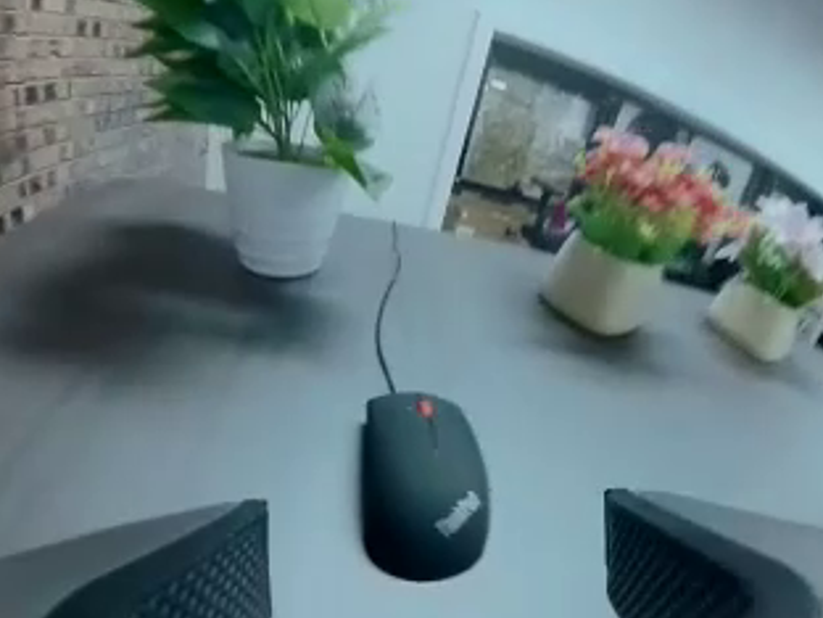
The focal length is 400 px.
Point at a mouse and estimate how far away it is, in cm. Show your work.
Location: (423, 466)
Opposite edges: (362, 488), (486, 488)
Size in the image = 486 - 362 = 124 px
Actual size ≈ 6.0 cm
Depth = focal length × actual size / size in the image = 400 × 6.0 / 124 = 19.4 cm
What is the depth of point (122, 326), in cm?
23.6
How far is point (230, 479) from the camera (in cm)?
17.4
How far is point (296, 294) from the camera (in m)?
0.33
